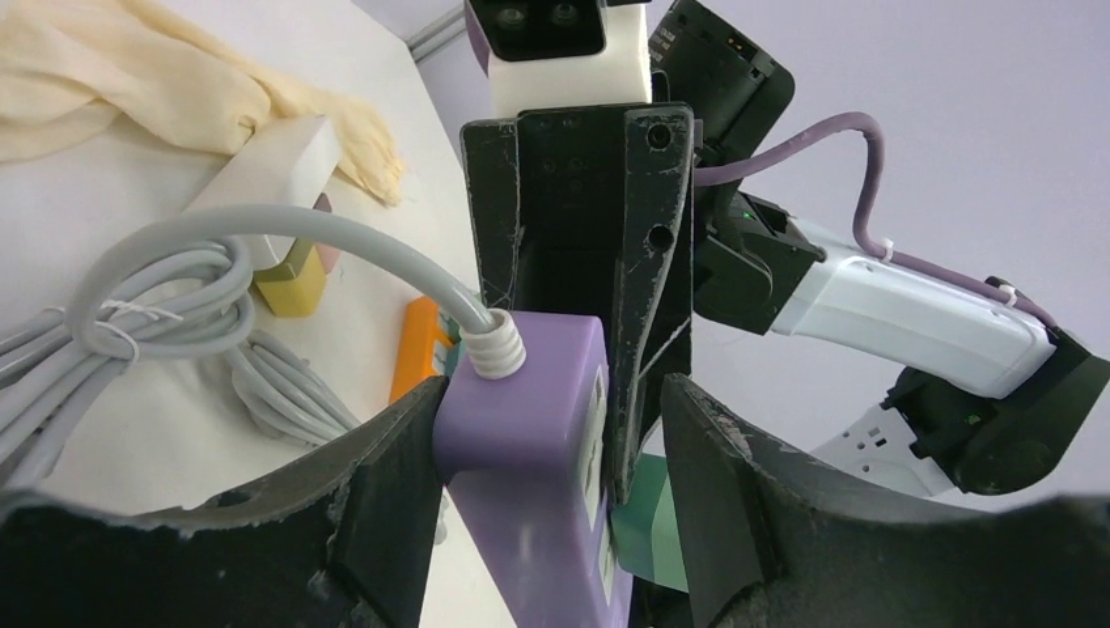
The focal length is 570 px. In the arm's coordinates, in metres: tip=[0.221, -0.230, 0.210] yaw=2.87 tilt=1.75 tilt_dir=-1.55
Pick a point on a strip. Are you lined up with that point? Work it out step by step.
Strip: at (530, 433)
Spot straight below the gripper: (556, 386)
Gap right in the image ≈ -0.010 m
Gap up in the image ≈ -0.027 m
Image right, in the arm's axes = (cos(yaw), sin(yaw)) = (cos(2.87), sin(2.87)) = (-0.963, 0.268)
Image up, in the arm's axes = (-sin(yaw), cos(yaw)) = (-0.268, -0.963)
Move = gap right × image right + gap up × image up = -0.010 × (-0.963, 0.268) + (-0.027) × (-0.268, -0.963) = (0.017, 0.023) m
Target = tip + move = (0.221, -0.230) + (0.017, 0.023) = (0.238, -0.207) m
Distance to move = √(0.017² + 0.023²) = 0.029 m
Lined up (within 0.02 m)? 0.029 ≥ 0.02, so no
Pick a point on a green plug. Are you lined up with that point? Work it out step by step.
Green plug: at (647, 525)
Spot straight below the gripper: (556, 386)
Gap right in the image ≈ 0.054 m
Gap up in the image ≈ -0.006 m
Image right, in the arm's axes = (cos(yaw), sin(yaw)) = (cos(2.87), sin(2.87)) = (-0.963, 0.268)
Image up, in the arm's axes = (-sin(yaw), cos(yaw)) = (-0.268, -0.963)
Move = gap right × image right + gap up × image up = 0.054 × (-0.963, 0.268) + (-0.006) × (-0.268, -0.963) = (-0.050, 0.020) m
Target = tip + move = (0.221, -0.230) + (-0.050, 0.020) = (0.171, -0.210) m
Distance to move = √((-0.050)² + 0.020²) = 0.054 m
Lined up (within 0.02 m)? 0.054 ≥ 0.02, so no
